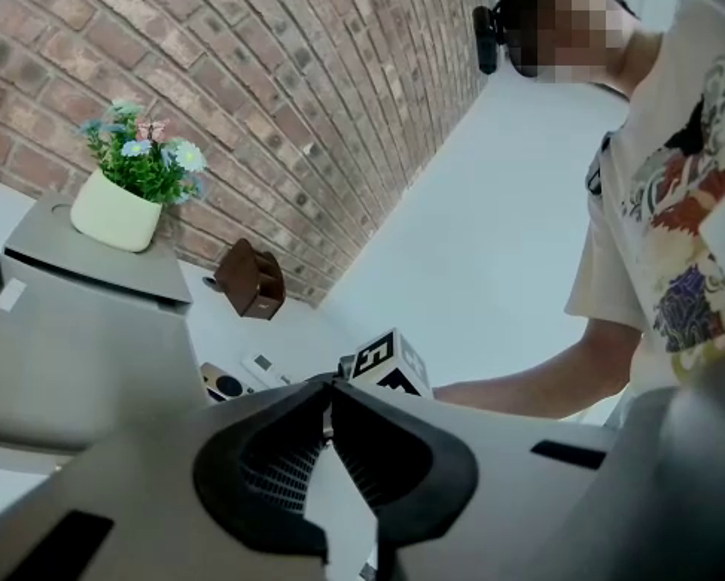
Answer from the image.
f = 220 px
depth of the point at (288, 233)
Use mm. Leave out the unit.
617
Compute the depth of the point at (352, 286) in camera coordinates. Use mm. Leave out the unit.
969
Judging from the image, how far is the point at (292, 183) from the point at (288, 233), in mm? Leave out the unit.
147
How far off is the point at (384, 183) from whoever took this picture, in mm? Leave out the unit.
823
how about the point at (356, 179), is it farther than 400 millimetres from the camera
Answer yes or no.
Yes.
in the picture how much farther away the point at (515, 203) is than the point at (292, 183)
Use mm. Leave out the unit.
298
